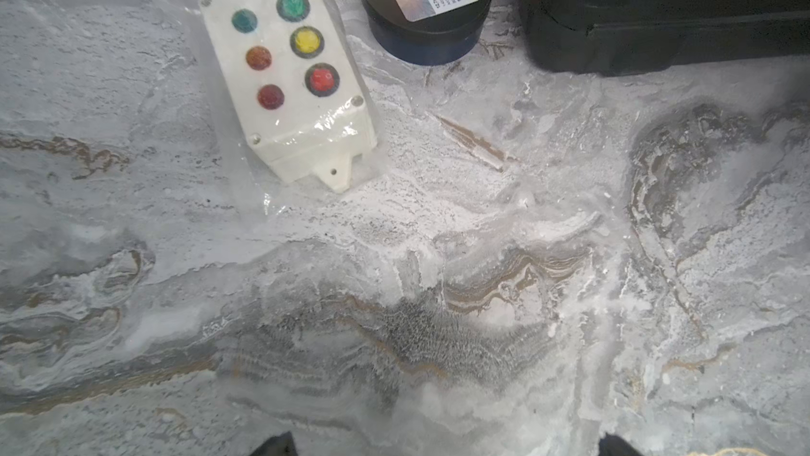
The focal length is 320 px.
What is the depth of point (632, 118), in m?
0.206
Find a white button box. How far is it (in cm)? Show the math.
Position in the image: (291, 90)
Edge pixels: (234, 109), (353, 62)
Apparent span = √((353 - 234)² + (109 - 62)²) = 128 px
Actual span ≈ 5.9 cm
Distance = focal length · actual span / apparent span = 320 · 5.9 / 128 = 14.8 cm
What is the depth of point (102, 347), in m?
0.153
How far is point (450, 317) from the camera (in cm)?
16.8
